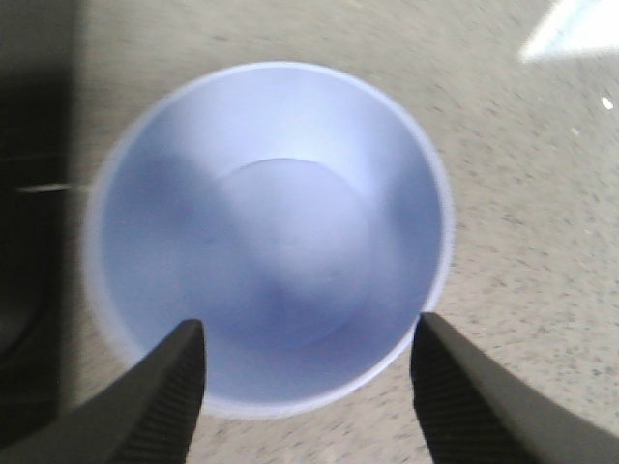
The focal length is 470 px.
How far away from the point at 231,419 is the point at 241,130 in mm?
149

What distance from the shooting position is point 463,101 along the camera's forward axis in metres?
0.296

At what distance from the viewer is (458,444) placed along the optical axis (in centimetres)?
8.8

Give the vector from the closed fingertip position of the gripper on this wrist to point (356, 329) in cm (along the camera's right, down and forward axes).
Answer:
(2.0, 2.1, 11.4)

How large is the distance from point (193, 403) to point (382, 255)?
15.9 cm

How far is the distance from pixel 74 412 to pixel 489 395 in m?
0.066

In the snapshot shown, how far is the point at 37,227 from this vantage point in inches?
10.49

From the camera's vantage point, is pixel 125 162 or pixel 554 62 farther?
pixel 554 62

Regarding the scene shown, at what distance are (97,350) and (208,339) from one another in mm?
66

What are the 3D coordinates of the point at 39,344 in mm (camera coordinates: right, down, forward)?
(-142, 64, 247)

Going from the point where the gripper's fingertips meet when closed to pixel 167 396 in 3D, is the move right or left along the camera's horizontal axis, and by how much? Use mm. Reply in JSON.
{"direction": "left", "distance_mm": 27}

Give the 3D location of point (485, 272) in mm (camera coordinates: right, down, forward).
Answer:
(96, 28, 265)

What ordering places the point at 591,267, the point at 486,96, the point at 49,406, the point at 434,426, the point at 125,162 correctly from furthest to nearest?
the point at 486,96, the point at 591,267, the point at 49,406, the point at 125,162, the point at 434,426

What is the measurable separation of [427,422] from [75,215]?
0.238 meters

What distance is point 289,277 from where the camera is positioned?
255 millimetres

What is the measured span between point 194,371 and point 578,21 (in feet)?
1.122

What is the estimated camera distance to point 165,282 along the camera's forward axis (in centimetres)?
23.6

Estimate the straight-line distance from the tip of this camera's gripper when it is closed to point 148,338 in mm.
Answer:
106

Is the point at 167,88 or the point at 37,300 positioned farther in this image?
the point at 167,88

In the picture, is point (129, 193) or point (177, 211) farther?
point (177, 211)

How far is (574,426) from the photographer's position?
0.069 metres

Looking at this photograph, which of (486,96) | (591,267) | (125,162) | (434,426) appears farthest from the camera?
(486,96)

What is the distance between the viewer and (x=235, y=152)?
26.1 cm

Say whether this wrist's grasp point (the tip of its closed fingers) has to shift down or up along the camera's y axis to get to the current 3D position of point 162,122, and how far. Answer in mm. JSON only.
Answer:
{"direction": "up", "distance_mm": 77}

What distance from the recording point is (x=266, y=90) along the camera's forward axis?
0.235 m

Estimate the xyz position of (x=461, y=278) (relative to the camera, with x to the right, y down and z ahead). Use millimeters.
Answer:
(83, 32, 264)

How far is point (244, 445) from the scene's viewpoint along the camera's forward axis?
238mm
